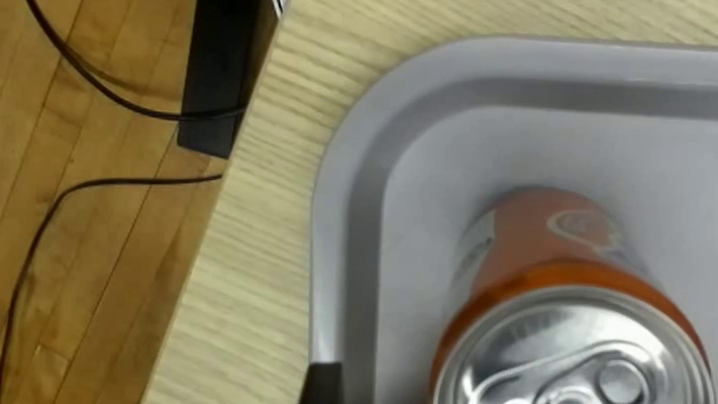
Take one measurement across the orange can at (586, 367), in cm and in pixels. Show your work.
Physical size ≈ 5.3 cm
Edge pixels: (441, 335), (713, 396)
Size in the image = √((713 - 441)² + (396 - 335)²) = 279 px
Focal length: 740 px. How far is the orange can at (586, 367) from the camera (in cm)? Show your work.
Distance = focal length × physical size / size in the image = 740 × 5.3 / 279 = 14.1 cm
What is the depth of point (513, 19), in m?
0.222
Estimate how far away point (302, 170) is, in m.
0.244
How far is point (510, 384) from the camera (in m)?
0.144
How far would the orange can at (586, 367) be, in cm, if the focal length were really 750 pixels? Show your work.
Distance = focal length × physical size / size in the image = 750 × 5.3 / 279 = 14.2 cm
